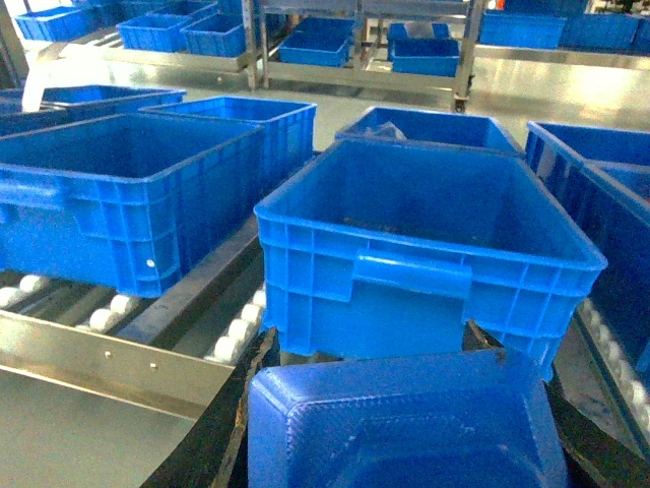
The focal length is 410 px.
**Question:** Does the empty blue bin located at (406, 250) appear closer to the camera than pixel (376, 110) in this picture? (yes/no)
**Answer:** Yes.

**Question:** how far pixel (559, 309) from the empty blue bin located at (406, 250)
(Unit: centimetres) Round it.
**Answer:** Straight line: 14 cm.

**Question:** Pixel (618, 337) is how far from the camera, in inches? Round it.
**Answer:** I'd estimate 21 in.

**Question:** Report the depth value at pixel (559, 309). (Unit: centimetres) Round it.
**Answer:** 35 cm from the camera.

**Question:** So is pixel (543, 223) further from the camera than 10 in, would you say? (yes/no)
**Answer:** Yes.

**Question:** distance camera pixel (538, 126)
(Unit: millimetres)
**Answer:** Maybe 1023 mm.

